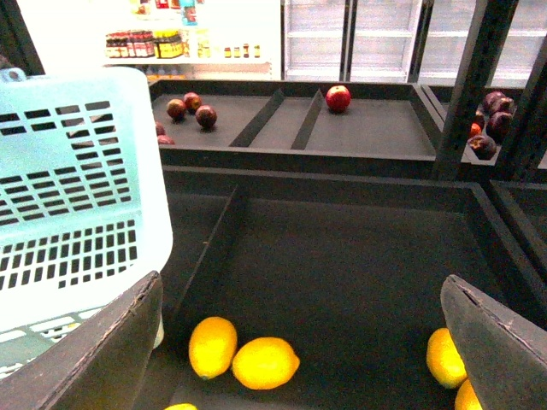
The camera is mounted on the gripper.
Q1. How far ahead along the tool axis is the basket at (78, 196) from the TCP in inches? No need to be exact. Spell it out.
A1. Twelve inches

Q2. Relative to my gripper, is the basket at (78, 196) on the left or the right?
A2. Left

